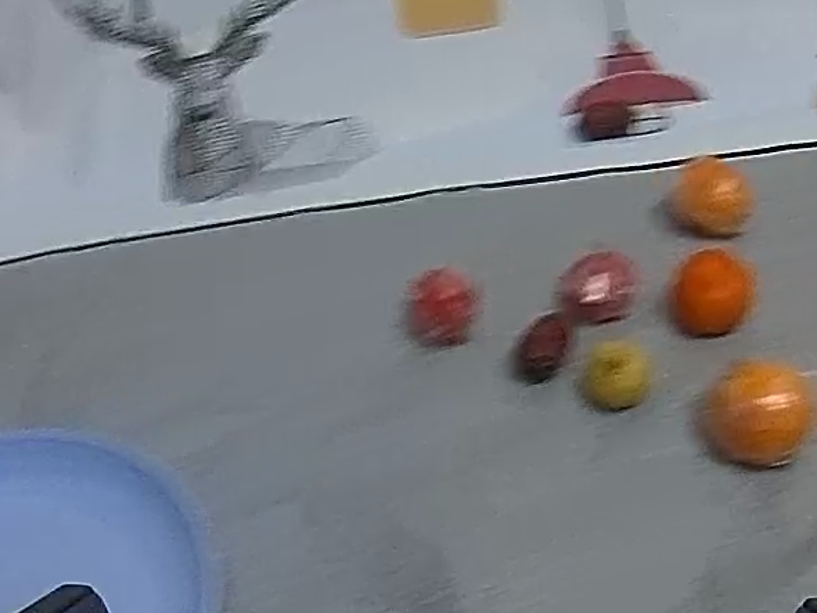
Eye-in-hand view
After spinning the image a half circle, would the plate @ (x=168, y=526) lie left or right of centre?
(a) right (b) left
(a) right
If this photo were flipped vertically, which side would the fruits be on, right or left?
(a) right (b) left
(a) right
